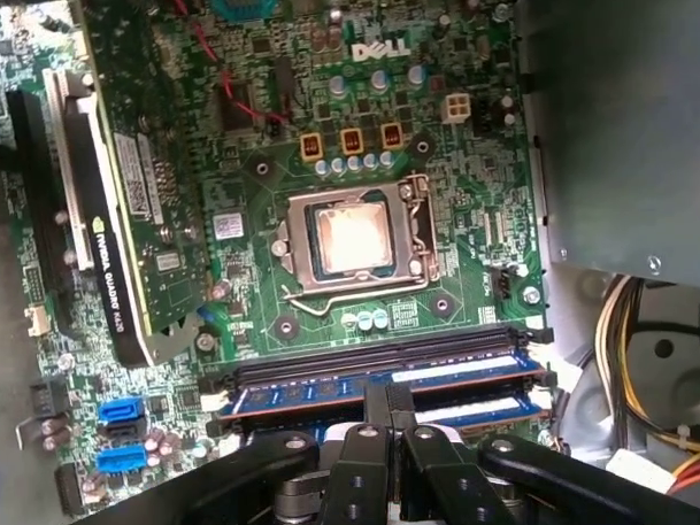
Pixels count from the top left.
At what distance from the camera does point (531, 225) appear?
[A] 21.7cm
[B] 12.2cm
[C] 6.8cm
[A] 21.7cm
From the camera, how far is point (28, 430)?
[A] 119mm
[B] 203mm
[B] 203mm
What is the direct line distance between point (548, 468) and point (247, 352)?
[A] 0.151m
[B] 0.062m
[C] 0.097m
[A] 0.151m
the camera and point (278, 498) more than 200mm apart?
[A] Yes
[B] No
[B] No
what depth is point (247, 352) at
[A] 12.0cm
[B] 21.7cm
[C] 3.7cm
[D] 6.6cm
[B] 21.7cm
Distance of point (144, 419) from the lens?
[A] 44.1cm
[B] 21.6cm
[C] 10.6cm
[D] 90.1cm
[B] 21.6cm
